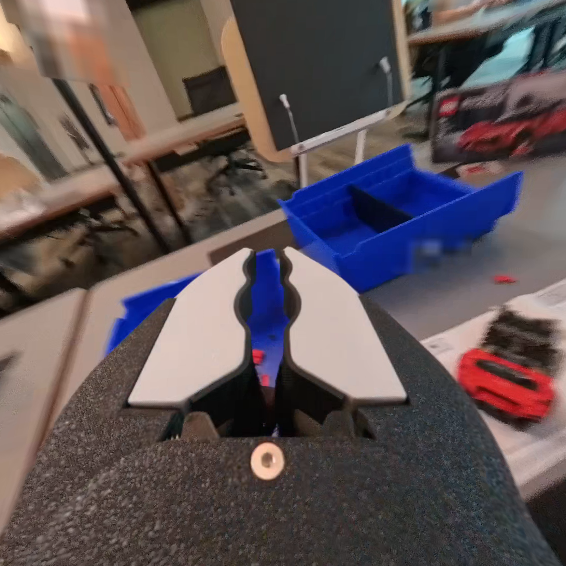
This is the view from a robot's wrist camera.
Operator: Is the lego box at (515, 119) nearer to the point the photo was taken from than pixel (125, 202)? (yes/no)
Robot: Yes.
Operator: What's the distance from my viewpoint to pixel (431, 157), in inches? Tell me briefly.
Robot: Relative to the camera, pixel (431, 157) sits at a depth of 26.7in.
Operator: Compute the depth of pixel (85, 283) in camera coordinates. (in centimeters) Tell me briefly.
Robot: In this image, the depth of pixel (85, 283) is roughly 203.3cm.
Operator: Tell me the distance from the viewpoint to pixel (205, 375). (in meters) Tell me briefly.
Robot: Seen from the camera, pixel (205, 375) lies at a depth of 0.070m.
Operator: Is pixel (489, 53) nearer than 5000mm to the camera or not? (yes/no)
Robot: Yes.
